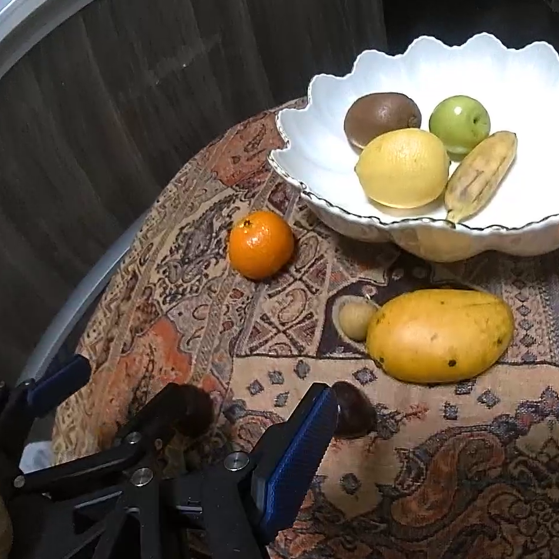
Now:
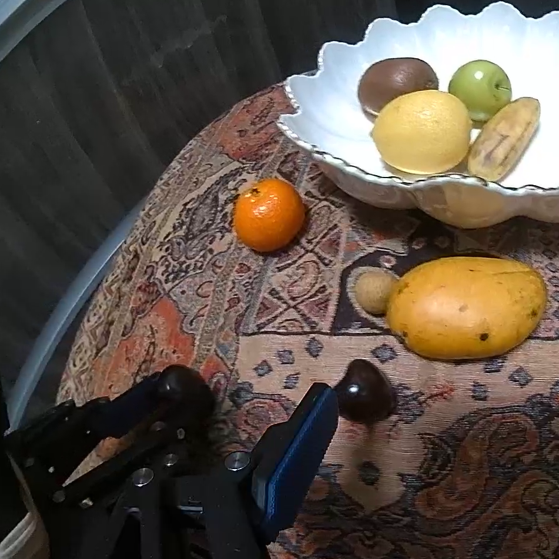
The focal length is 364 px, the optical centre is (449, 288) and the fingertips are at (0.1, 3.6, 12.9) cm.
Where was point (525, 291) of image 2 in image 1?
[491, 321]
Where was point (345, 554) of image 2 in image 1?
[328, 556]
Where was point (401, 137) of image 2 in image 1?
[382, 174]
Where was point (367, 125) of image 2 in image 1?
[352, 158]
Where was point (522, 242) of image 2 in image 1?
[493, 273]
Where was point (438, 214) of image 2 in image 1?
[413, 250]
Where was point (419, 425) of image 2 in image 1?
[395, 441]
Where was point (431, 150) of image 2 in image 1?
[410, 186]
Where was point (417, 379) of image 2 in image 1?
[394, 400]
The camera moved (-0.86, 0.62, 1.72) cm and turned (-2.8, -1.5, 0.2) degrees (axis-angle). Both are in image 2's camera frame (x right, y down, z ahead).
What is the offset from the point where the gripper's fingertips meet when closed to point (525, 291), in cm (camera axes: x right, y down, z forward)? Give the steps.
Same point in image 1: (491, 321)
Lens distortion: small
Without the rotation = (491, 321) rotated by (2.8, 1.5, -0.2) degrees = (501, 303)
Disparity in x = 501 - 525 = -24 px
Pixels from centre = 501 - 449 = 52 px
Depth = (focal length * move right - pixels from centre * move ahead) / disparity = (364 * (-0.86) - 52 * 1.72) / (-24) = (-313.04 - 89.44) / (-24) = -402.48 / (-24) = 16.8 cm
Right of the camera = (x - centre x) * depth / focal length = (525 - 449) * 16.8 / 364 = 3.5 cm
Down from the camera = (y - centre y) * depth / focal length = (291 - 288) * 16.8 / 364 = 0.1 cm
From the fingertips = (right, down, depth) - fingertips = (3.5, 0.1, 16.8) - (0.1, 3.6, 12.9) = (3.4, -3.5, 3.9) cm
Between the fingers? no
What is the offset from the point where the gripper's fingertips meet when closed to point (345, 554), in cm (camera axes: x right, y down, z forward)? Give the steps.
Same point in image 1: (328, 556)
Lens distortion: too large to triangulate
Depth by eye ~ 12.1 cm
Right of the camera ~ -4.5 cm
Down from the camera ~ 11.5 cm
From the fingertips = (right, down, depth) - fingertips = (-4.5, 11.5, 12.1) - (0.1, 3.6, 12.9) = (-4.6, 7.9, -0.8) cm
Between the fingers? no
